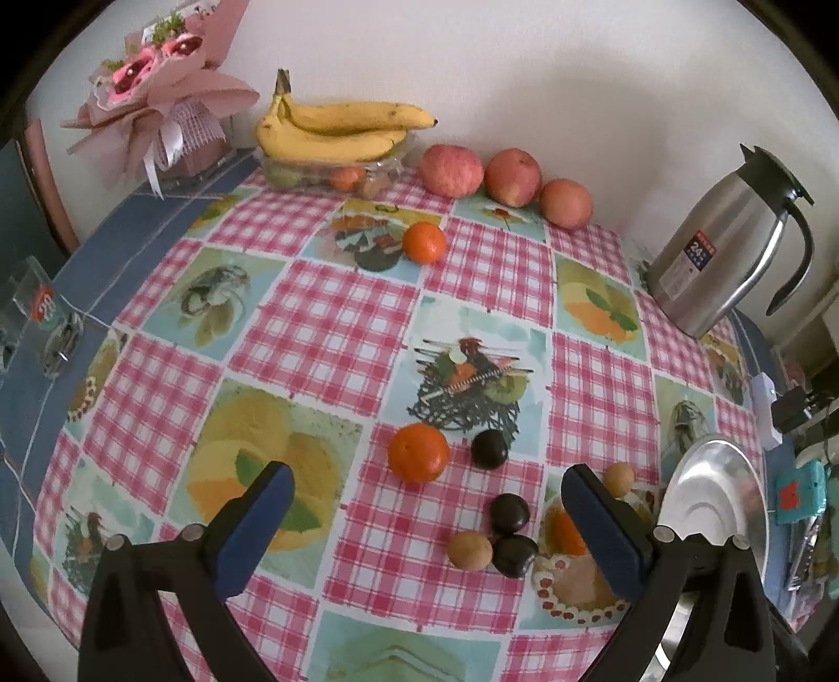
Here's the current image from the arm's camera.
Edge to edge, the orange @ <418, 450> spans 3.6 cm.
